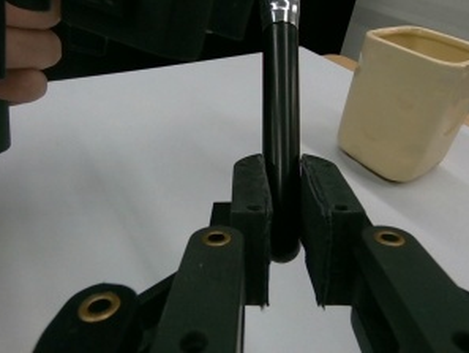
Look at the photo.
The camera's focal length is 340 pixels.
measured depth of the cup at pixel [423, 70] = 9.4in
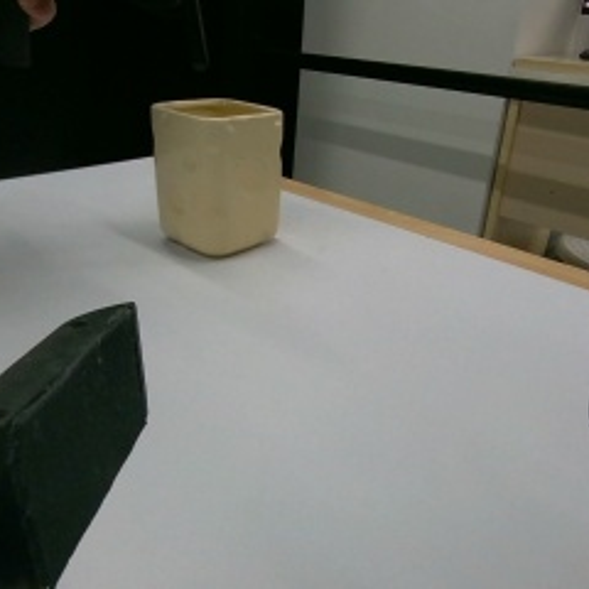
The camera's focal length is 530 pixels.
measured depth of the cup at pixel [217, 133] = 14.8in
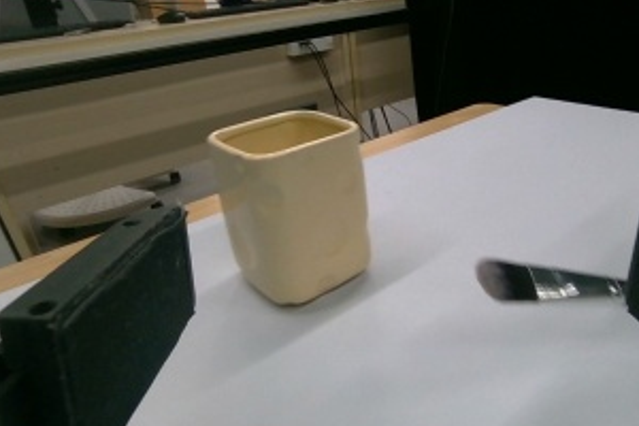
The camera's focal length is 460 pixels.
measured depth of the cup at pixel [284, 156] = 10.1in
